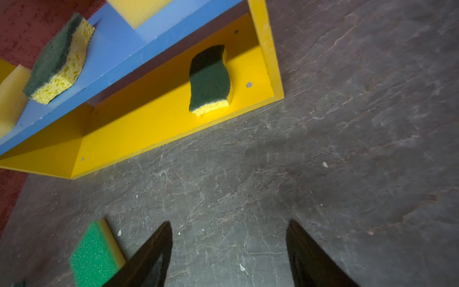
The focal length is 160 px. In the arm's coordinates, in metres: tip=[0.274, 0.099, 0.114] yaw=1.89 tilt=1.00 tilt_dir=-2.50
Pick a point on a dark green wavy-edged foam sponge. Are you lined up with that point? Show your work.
Dark green wavy-edged foam sponge: at (209, 76)
Spot straight below the gripper: (269, 230)
Gap right in the picture: about -0.061 m
Gap up in the picture: about 0.200 m
Picture right, in the arm's axes = (cos(yaw), sin(yaw)) = (cos(1.89), sin(1.89)) = (-0.314, 0.949)
Picture up, in the arm's axes = (-sin(yaw), cos(yaw)) = (-0.949, -0.314)
Move = gap right * picture right + gap up * picture up = -0.061 * (-0.314, 0.949) + 0.200 * (-0.949, -0.314) = (-0.171, -0.121) m
New position = tip + move = (0.274, 0.099) + (-0.171, -0.121) = (0.103, -0.022) m
Distance to move = sqrt((-0.171)^2 + (-0.121)^2) = 0.209 m
Lined up (within 0.02 m)? 0.209 >= 0.02, so no
